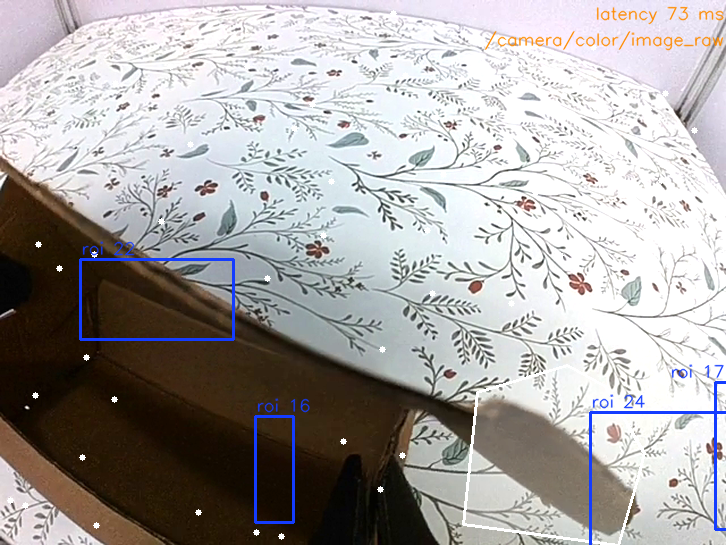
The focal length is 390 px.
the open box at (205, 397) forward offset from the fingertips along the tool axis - 73 mm
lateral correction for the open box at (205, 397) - left
